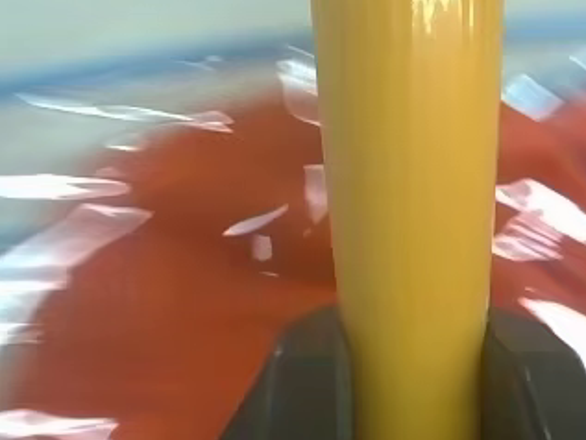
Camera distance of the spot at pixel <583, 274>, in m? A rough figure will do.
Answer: 0.16 m
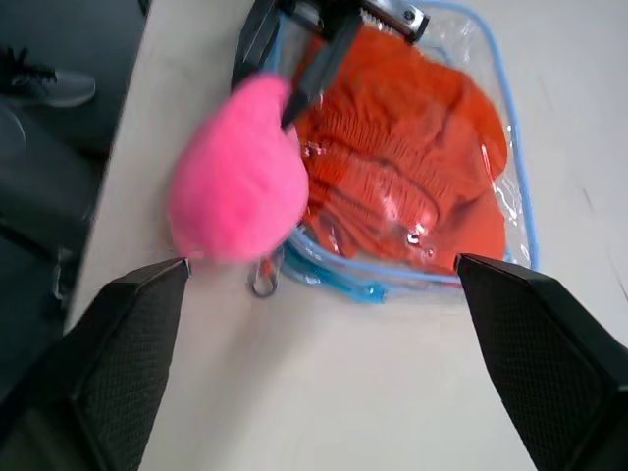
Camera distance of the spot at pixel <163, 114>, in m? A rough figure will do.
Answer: 0.25 m
